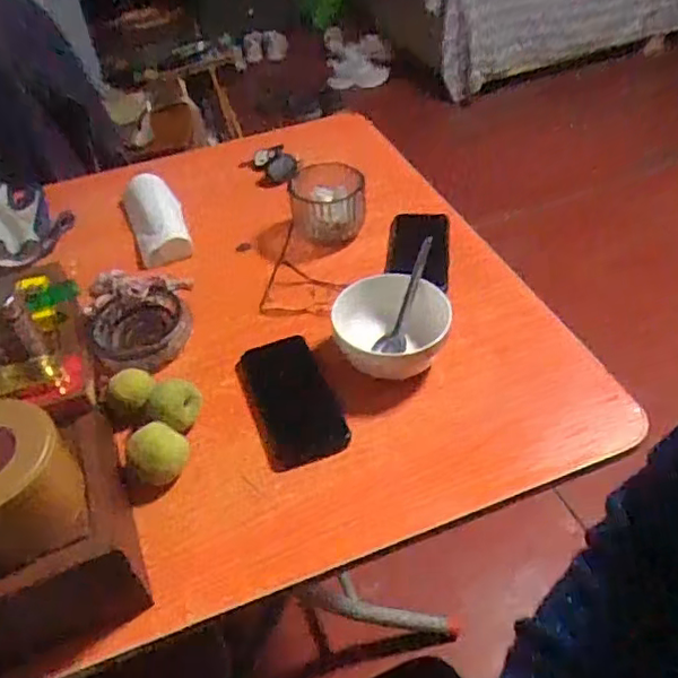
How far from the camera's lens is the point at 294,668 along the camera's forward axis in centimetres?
110.9

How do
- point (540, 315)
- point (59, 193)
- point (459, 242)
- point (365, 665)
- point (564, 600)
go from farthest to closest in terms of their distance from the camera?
point (365, 665) > point (59, 193) > point (459, 242) > point (540, 315) > point (564, 600)

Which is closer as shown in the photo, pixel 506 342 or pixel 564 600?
pixel 564 600

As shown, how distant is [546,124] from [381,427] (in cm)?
49.5

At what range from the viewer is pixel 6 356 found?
0.60 metres

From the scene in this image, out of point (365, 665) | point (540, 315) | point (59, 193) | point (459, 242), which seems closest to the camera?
point (540, 315)

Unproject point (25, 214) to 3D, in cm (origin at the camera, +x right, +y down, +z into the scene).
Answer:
(-41.9, -16.7, 89.7)

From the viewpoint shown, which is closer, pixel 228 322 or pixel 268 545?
pixel 268 545

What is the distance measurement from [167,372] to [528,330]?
15.69 inches

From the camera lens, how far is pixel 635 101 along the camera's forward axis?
0.64 metres

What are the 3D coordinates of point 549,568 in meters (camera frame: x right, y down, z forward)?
(0.396, 0.432, 1.261)

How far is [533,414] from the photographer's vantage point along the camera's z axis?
2.209ft

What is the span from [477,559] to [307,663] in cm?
36.0

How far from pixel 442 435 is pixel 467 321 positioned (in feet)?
0.54

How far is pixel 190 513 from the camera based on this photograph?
24.17 inches

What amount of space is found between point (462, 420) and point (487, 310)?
0.16m

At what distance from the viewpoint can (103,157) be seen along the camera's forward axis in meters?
1.51

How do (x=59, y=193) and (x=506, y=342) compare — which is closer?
(x=506, y=342)

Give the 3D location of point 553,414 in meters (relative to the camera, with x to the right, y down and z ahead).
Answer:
(0.214, 0.075, 0.671)

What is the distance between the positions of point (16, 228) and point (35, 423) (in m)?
0.48

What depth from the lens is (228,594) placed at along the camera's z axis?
0.56m

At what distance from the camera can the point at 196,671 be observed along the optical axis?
1.07 meters

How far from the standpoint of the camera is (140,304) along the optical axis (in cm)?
79.0
